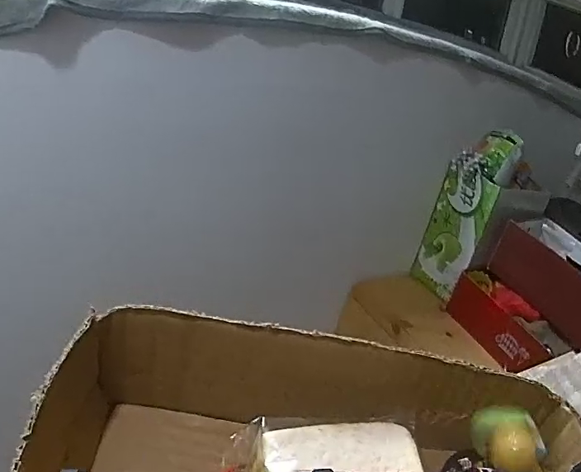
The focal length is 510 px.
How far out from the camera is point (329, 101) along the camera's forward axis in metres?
0.68

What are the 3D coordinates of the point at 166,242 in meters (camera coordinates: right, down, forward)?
(-0.160, 0.006, 0.647)

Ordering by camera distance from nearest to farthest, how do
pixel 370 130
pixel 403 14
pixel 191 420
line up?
pixel 191 420, pixel 370 130, pixel 403 14

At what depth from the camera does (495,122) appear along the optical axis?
885mm

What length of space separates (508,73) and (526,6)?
1335 mm

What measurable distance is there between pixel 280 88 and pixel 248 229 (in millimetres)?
203

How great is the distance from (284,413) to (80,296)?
450 millimetres

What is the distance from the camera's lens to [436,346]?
0.80 meters

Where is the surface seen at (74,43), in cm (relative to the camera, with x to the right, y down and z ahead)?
(-21.0, -21.2, 47.3)

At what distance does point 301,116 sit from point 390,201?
24.9 centimetres

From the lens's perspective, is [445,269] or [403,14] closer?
[445,269]

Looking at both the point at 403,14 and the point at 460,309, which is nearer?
the point at 460,309

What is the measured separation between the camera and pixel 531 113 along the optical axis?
930 millimetres

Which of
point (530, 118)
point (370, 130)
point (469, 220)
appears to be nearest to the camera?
point (370, 130)

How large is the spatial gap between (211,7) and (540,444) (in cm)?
51.2

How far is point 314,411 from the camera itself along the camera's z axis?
0.25 meters

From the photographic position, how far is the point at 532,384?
25.1 centimetres

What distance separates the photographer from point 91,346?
21.3cm

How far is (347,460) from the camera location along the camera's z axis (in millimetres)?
203

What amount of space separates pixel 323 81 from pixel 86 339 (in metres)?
0.54

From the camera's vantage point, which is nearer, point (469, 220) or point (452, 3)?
point (469, 220)

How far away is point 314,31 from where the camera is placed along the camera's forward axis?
24.26 inches

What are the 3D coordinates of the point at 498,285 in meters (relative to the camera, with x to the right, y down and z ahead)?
(0.367, 0.071, 0.844)
